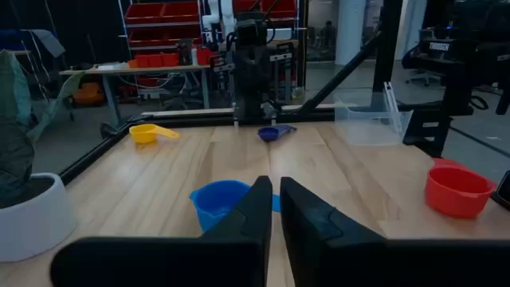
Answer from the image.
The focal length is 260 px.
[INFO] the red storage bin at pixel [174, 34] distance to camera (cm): 341.6
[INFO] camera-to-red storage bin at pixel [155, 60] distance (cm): 265.5
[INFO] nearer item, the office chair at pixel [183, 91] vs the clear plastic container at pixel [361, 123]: clear plastic container
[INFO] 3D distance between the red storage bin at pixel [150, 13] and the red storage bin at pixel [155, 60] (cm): 116.3
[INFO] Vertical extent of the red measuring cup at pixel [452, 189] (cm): 4.9
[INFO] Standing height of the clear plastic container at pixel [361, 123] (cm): 7.2
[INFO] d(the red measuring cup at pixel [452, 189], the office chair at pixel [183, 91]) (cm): 339.9
